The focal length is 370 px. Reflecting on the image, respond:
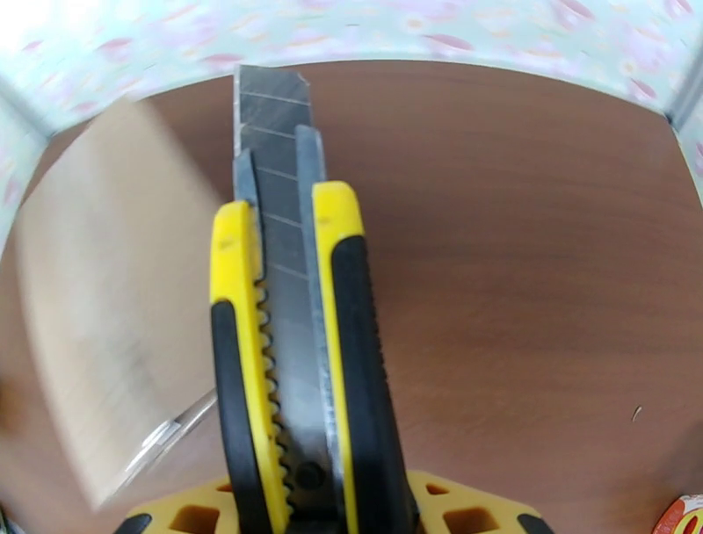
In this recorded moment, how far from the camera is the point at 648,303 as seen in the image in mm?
252

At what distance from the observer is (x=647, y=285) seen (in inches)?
10.13

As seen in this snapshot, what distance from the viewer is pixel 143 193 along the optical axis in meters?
0.164

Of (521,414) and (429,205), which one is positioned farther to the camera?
(429,205)

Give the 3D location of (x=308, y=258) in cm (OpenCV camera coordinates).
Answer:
(-0.5, -0.6, 6.5)

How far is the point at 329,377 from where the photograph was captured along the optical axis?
61mm

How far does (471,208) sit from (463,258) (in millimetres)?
50

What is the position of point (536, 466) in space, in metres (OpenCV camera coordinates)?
(0.155, 0.136, 0.234)

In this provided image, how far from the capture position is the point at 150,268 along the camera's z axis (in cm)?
14.7

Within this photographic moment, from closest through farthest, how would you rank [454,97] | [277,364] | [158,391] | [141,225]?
[277,364] < [158,391] < [141,225] < [454,97]

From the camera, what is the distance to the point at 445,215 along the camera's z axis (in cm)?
31.0

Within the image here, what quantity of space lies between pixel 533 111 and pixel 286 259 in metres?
0.406

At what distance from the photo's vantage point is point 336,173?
1.120ft

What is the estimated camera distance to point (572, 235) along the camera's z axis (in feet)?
0.936

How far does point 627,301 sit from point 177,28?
0.637m

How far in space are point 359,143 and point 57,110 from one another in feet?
2.124

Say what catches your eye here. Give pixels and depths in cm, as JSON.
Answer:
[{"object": "yellow-and-black utility knife", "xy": [290, 335], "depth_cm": 6.3}, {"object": "box", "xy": [105, 307], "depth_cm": 14.3}]

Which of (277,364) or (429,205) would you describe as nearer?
(277,364)
